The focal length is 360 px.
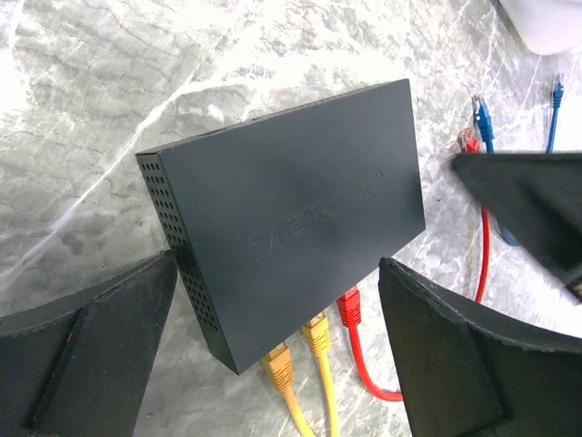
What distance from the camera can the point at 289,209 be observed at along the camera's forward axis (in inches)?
6.33

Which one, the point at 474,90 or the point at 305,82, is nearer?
the point at 305,82

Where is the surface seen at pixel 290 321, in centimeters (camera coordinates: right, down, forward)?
(0.0, 4.8, 16.9)

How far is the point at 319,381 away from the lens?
22.6 centimetres

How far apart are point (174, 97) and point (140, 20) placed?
0.030 m

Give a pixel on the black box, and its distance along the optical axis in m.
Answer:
(291,209), 0.161 m

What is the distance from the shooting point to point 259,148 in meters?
0.147

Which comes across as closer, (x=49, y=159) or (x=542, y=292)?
(x=49, y=159)

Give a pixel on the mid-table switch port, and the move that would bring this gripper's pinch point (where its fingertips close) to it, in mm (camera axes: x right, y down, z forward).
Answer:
(316, 320), offset (21, 37, 46)

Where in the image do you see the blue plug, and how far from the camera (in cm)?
(481, 111), 32.1 cm

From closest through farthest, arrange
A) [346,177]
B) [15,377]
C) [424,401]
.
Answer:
[15,377] < [424,401] < [346,177]

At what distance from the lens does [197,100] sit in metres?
0.154

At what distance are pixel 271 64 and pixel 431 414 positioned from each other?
0.160m

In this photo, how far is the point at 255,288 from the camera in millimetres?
153

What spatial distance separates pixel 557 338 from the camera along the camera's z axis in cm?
7.0

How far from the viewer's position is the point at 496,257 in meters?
0.405

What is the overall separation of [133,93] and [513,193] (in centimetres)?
17.9

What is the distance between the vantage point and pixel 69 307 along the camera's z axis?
0.088 meters

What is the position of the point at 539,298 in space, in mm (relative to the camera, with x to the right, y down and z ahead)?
(385, 119, 542)

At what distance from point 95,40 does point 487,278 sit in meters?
0.415
